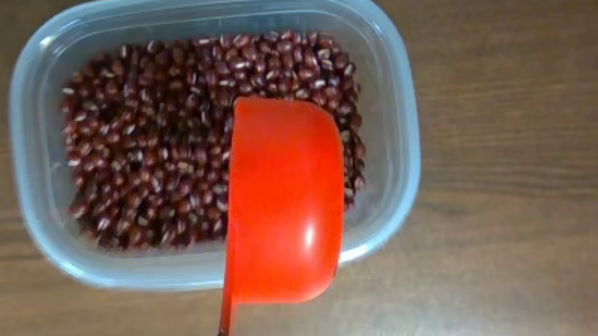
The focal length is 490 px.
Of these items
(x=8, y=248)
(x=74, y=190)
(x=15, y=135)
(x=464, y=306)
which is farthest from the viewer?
(x=464, y=306)

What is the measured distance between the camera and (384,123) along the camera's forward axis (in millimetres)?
212

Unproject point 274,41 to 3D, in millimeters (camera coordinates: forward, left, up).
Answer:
(222, 12, 57)

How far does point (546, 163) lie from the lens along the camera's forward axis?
293 millimetres

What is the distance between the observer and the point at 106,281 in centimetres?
18.3

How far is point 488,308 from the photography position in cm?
28.2

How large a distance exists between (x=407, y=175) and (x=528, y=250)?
0.127 meters

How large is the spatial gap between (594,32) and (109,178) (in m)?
0.280

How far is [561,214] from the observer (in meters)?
0.292

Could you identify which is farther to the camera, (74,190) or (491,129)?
(491,129)

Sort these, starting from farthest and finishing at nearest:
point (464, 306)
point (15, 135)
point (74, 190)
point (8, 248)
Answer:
point (464, 306)
point (8, 248)
point (74, 190)
point (15, 135)

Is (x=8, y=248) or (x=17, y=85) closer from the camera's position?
(x=17, y=85)

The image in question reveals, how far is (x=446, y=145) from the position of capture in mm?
284

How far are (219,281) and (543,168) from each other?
20.1 cm

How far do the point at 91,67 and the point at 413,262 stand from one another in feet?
0.640

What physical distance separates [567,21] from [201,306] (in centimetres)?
26.2

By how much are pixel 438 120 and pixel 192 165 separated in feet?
0.478

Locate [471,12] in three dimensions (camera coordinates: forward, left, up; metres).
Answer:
(0.292, -0.096, 0.087)

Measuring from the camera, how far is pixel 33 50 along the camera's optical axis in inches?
7.13

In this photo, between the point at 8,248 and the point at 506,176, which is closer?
the point at 8,248

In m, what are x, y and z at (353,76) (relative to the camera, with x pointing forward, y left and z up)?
(0.230, -0.024, 0.042)

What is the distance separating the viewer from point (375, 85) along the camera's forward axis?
8.49 inches

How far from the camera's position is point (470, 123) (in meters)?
0.287
